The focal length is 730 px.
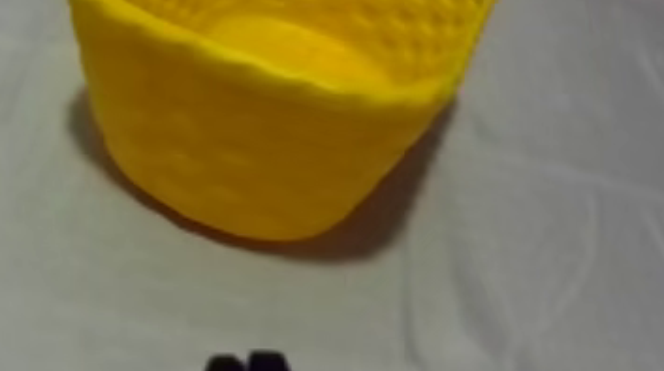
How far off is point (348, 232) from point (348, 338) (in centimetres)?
6.2

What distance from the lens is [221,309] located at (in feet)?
1.01

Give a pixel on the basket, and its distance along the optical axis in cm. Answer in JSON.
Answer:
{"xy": [271, 80], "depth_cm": 25.9}

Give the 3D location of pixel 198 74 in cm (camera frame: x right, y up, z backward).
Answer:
(-4.9, 4.1, -26.5)

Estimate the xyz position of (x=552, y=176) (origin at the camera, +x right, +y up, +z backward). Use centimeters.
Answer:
(13.3, 0.6, -42.8)

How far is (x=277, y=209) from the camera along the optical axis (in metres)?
0.31

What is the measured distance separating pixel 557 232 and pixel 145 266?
22.2cm

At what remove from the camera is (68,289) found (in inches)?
11.57

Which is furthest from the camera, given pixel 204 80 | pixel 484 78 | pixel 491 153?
pixel 484 78

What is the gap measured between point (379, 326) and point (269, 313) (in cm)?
4.9

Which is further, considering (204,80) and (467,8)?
(467,8)

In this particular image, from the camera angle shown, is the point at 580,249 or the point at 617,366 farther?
the point at 580,249

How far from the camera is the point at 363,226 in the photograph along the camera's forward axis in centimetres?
36.2

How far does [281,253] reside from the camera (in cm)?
33.9

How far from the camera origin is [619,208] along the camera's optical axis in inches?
16.62

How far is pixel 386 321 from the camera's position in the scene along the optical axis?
323mm

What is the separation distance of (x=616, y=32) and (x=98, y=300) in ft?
1.60

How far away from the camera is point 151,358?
281 millimetres
